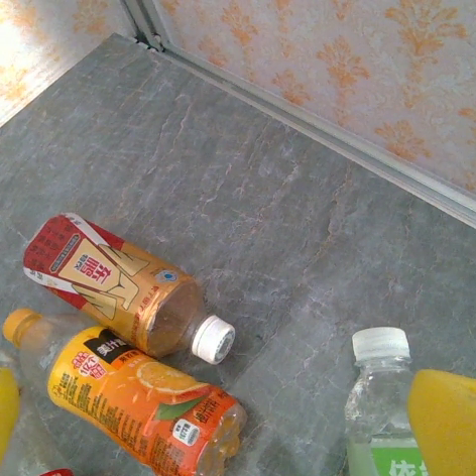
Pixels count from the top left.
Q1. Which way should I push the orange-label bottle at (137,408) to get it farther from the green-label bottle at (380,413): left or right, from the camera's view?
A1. left

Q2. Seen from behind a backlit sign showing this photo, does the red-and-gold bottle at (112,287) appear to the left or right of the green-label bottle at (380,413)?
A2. right

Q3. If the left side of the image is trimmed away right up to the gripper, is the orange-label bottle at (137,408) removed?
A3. yes

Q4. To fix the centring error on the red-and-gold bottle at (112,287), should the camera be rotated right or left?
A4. left

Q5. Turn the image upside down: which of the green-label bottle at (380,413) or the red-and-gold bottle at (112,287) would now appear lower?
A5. the red-and-gold bottle

